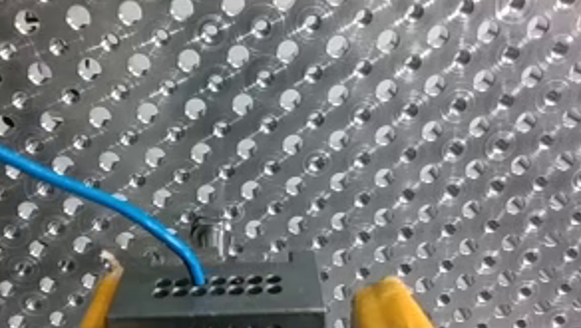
Camera distance of the surface at (367, 124), in cm? 25.9 cm
how far is it the surface at (353, 285) to the surface at (186, 146)
(Unit: cm) 10.7 cm
Give me the depth of the surface at (186, 146). (Unit: cm) 25.6 cm
please estimate depth for the surface at (562, 50)
(Unit: cm) 25.6 cm
